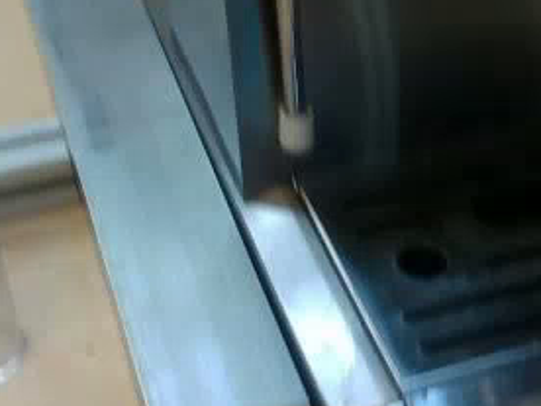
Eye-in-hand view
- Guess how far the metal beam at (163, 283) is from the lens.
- 431 millimeters.
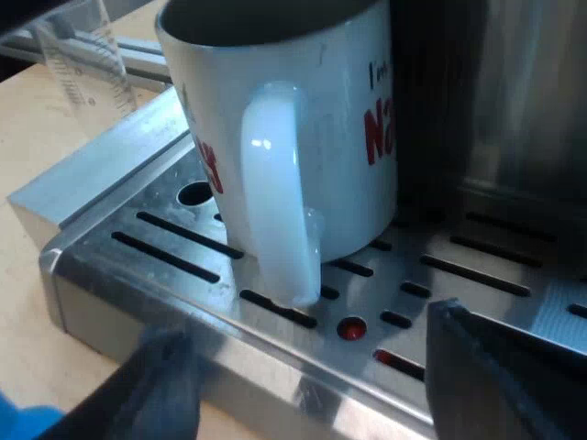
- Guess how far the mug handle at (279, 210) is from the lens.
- 154 millimeters.
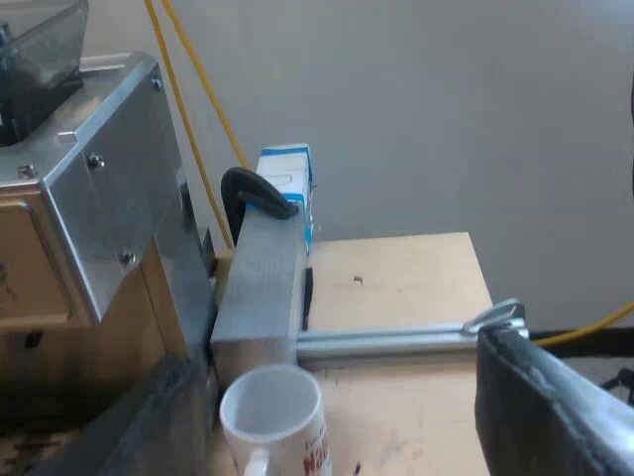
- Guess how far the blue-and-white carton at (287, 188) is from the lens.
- 805 millimeters.
